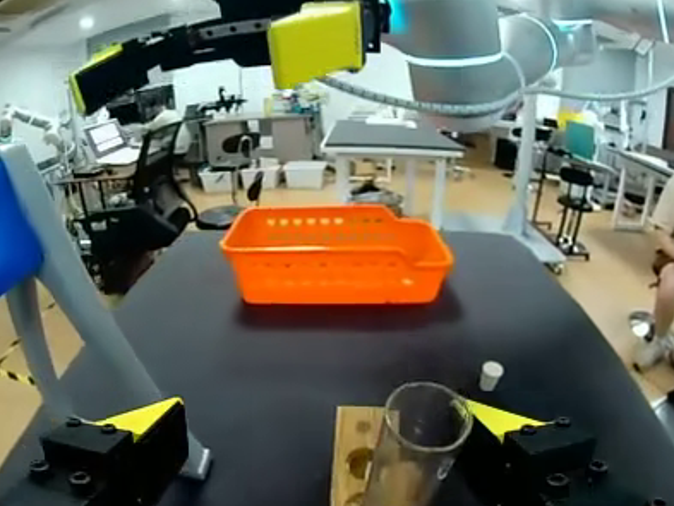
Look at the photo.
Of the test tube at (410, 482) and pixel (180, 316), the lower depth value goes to the test tube at (410, 482).
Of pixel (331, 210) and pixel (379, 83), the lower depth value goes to pixel (331, 210).
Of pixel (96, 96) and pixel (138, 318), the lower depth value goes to pixel (96, 96).
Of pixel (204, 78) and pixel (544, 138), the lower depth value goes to pixel (544, 138).
